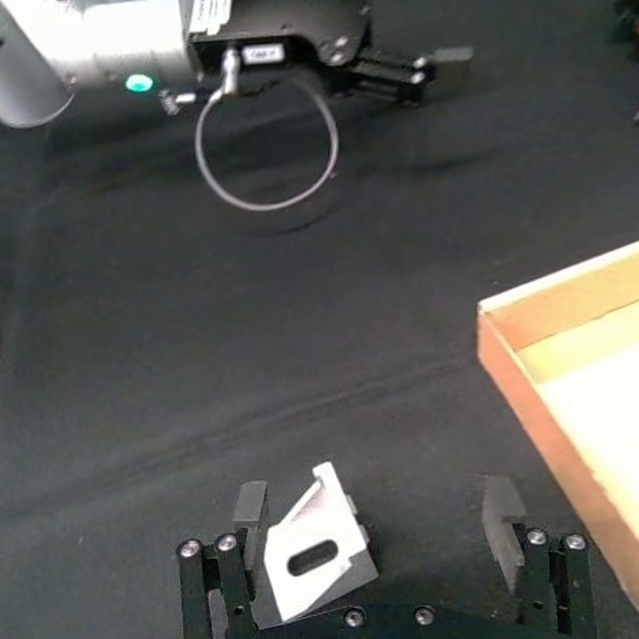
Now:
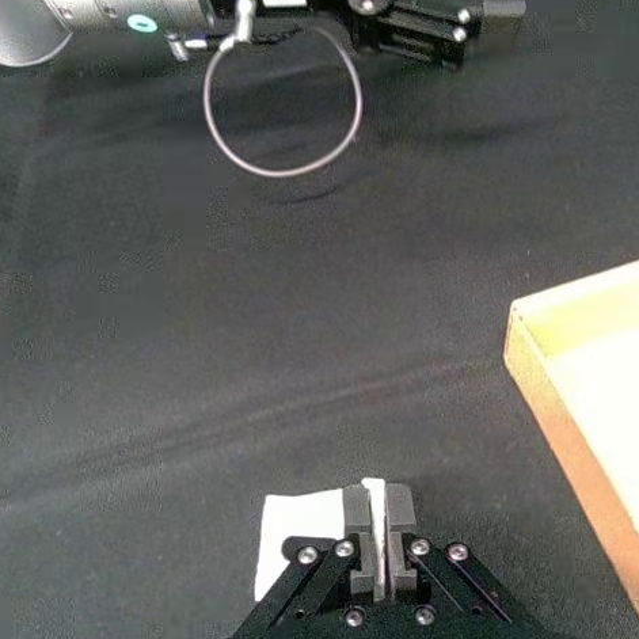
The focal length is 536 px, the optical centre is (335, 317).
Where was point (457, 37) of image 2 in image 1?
[415, 80]
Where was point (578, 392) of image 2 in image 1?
[546, 380]
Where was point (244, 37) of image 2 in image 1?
[231, 90]
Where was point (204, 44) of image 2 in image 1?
[193, 98]
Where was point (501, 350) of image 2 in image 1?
[475, 348]
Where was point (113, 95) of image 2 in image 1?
[108, 149]
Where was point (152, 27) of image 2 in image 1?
[147, 86]
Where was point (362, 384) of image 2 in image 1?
[353, 387]
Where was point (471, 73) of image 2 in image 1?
[432, 111]
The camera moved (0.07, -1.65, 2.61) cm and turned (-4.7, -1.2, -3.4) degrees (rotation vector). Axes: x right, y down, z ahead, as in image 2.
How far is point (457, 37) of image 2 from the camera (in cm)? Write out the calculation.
Same point in image 1: (415, 80)
Lens distortion: small
Without the rotation = (415, 80) rotated by (4.7, 1.2, 3.4) degrees = (446, 30)
Parallax in x = 446 − 457 = -11 px
Pixels from centre = 446 − 335 = 111 px
Depth = (focal length × move right − pixels from centre × move ahead) / parallax = (536 × 0.07 − 111 × 2.61) / (-11) = (37.52 − 289.71) / (-11) = -252.19 / (-11) = 22.9 cm
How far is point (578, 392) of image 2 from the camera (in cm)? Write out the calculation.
Same point in image 1: (546, 380)
Lens distortion: small
Without the rotation = (546, 380) rotated by (4.7, 1.2, 3.4) degrees = (555, 349)
Parallax in y = 349 − 392 = -43 px
Pixels from centre = 349 − 317 = 32 px
Depth = (focal length × move down − pixels from centre × move ahead) / parallax = (536 × (-1.65) − 32 × 2.61) / (-43) = (-884.4 − 83.52) / (-43) = -967.92 / (-43) = 22.5 cm
